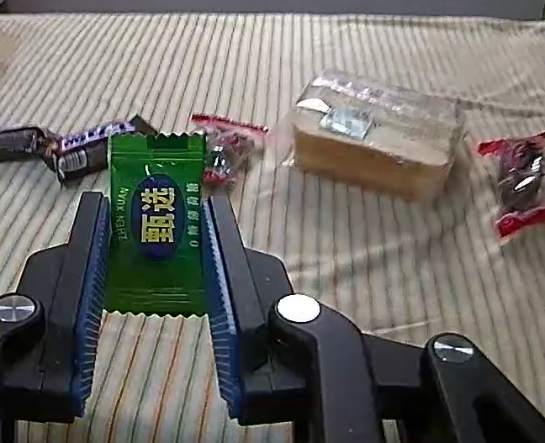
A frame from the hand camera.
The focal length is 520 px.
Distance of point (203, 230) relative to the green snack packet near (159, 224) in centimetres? 0.9
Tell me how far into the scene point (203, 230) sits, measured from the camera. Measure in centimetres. 11.0
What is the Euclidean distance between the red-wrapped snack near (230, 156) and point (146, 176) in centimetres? 19.2
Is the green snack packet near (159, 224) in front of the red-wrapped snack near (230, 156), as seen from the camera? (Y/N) Y
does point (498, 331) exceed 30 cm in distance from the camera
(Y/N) N
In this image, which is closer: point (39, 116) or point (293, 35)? point (39, 116)
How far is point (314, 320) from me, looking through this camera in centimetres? 8.4
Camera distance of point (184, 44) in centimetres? 42.7
